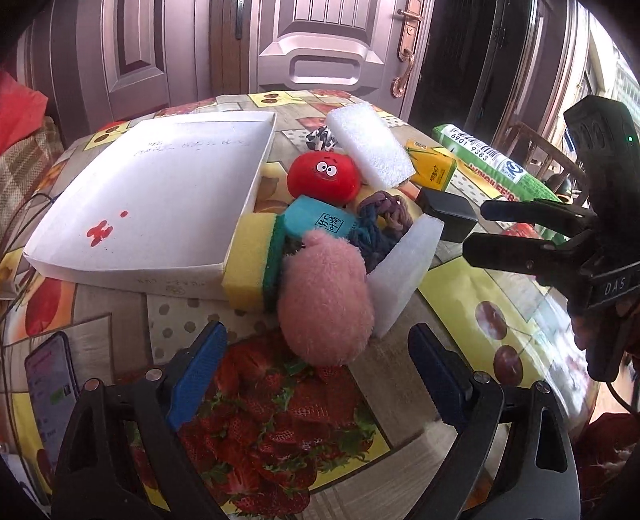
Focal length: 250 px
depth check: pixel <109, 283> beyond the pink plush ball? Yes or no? Yes
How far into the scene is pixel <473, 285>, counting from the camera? About 20.2 centimeters
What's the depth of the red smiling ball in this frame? About 19.7 centimeters
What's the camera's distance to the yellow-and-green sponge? About 13.9 centimeters
